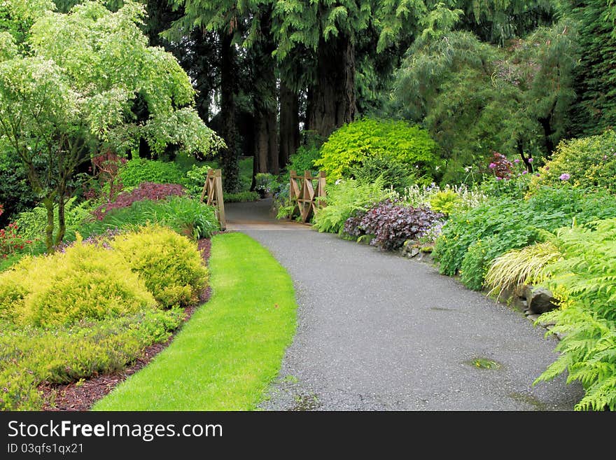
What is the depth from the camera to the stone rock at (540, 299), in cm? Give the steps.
Edges: (526, 300), (558, 301)
Physical size parallel to the image plane ≈ 33.1 cm
Size in pixels = √((558 - 526)² + (301 - 300)²) = 32 px
Focal length ≈ 560 px
Depth = focal length × physical size / size in pixels = 560 × 33.1 / 32 = 579.2 cm
